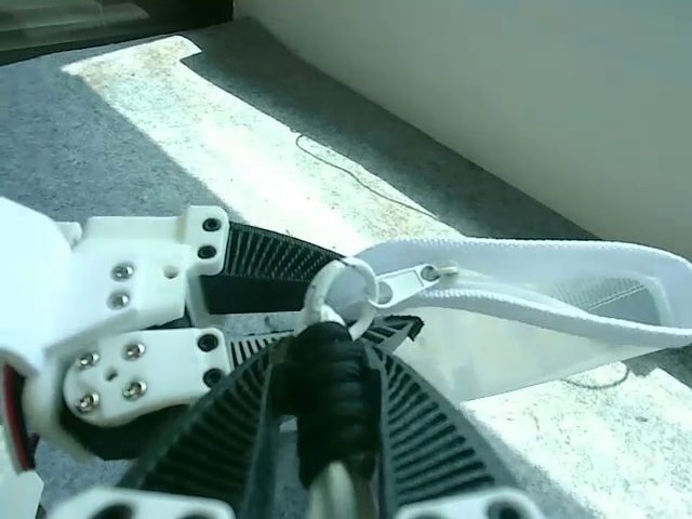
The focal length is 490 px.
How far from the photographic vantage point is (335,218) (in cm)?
47.3

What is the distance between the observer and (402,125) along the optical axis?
61.7cm

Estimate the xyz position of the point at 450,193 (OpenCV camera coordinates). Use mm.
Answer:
(100, -73, 531)

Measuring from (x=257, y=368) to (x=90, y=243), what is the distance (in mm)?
68

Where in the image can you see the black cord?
[327, 373]

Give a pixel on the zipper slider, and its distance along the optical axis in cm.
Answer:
[416, 279], 15.9 cm

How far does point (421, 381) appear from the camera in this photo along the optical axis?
10.7 cm

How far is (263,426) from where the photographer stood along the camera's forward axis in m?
0.095

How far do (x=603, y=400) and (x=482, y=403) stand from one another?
0.326 feet

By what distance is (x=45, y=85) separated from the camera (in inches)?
21.90

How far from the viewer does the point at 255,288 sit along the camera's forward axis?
0.527 feet

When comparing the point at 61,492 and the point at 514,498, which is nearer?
the point at 514,498

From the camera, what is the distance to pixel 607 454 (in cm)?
34.2

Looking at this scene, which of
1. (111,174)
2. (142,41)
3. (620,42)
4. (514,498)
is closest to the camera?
(514,498)

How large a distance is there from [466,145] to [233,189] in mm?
279

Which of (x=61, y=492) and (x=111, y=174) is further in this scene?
(x=111, y=174)

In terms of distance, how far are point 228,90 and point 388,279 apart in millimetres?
532

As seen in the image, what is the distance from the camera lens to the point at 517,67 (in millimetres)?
497

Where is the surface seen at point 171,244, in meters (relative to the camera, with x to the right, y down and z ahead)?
(-0.057, -0.005, 0.148)
